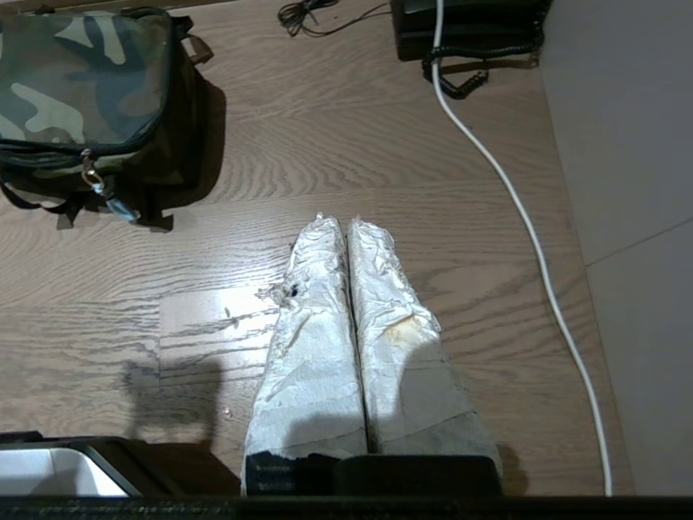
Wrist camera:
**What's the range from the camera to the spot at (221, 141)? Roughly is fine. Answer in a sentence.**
In camera coordinates, the spot at (221, 141) has a depth of 71 centimetres.

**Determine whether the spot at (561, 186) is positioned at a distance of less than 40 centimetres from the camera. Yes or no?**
No

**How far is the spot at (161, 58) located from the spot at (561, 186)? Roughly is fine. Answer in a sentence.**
The real-world distance between the spot at (161, 58) and the spot at (561, 186) is approximately 57 centimetres.

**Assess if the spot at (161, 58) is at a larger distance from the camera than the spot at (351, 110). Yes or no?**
No

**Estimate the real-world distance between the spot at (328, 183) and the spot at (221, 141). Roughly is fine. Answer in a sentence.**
The segment joining the spot at (328, 183) and the spot at (221, 141) has a length of 18 centimetres.

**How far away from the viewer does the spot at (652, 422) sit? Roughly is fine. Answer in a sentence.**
Along the camera's viewing axis, the spot at (652, 422) is 57 centimetres out.

